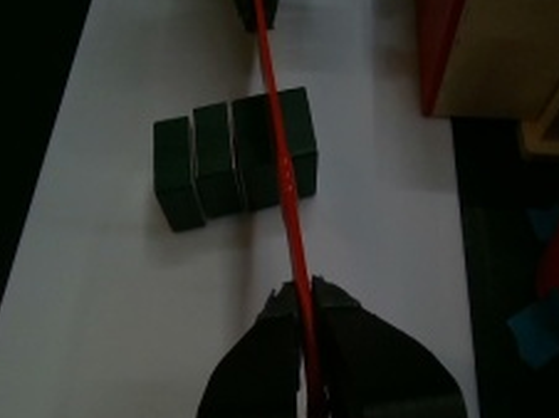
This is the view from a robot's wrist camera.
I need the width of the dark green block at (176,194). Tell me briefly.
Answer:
Measured across, the dark green block at (176,194) comes to 20 mm.
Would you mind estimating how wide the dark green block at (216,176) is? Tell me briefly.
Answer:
Width-wise, the dark green block at (216,176) comes in at 19 mm.
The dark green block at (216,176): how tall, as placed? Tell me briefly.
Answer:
In this pose, the height of the dark green block at (216,176) is 38 mm.
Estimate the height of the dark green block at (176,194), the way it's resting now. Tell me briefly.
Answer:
The dark green block at (176,194) rises 39 mm from the work surface.
